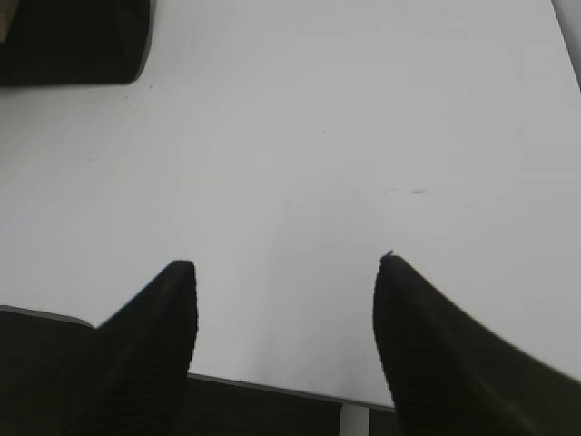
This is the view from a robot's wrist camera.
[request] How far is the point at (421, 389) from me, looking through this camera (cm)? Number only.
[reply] 8.8
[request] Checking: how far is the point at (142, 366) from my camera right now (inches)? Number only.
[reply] 3.1
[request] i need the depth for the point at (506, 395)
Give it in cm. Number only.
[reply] 6.3
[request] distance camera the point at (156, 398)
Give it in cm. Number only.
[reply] 8.7
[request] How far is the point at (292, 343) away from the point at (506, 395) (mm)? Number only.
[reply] 259
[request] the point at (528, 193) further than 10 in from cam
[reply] yes
